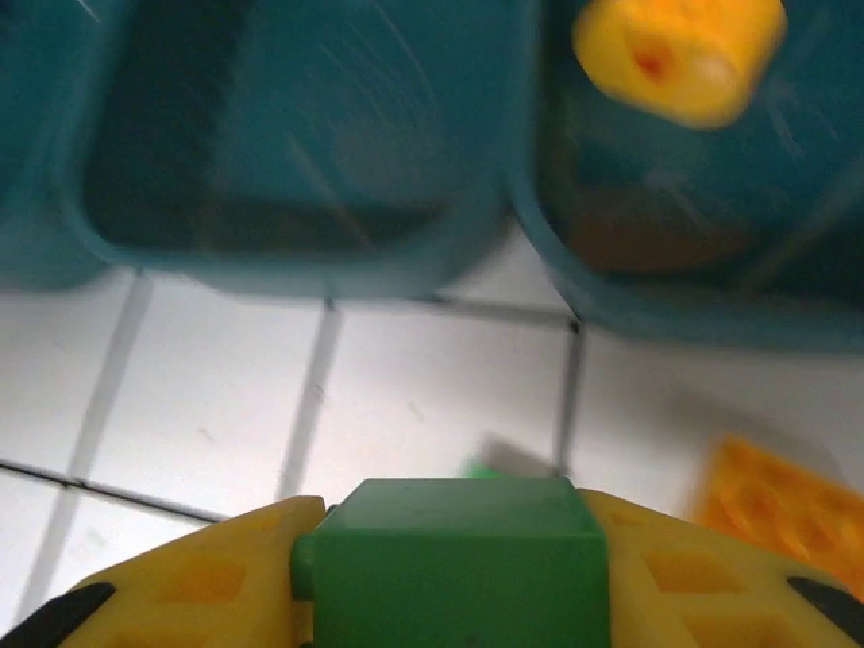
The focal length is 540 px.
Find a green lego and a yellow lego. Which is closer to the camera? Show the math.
Green lego: pixel (400, 570), depth ≈ 6.9 cm
Yellow lego: pixel (682, 60), depth ≈ 18.5 cm
Comparison: 6.9 < 18.5
Answer: green lego
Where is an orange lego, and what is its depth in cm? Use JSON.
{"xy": [763, 500], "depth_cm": 15.2}
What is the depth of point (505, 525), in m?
0.07
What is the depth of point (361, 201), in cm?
23.2
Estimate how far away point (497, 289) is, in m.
0.21
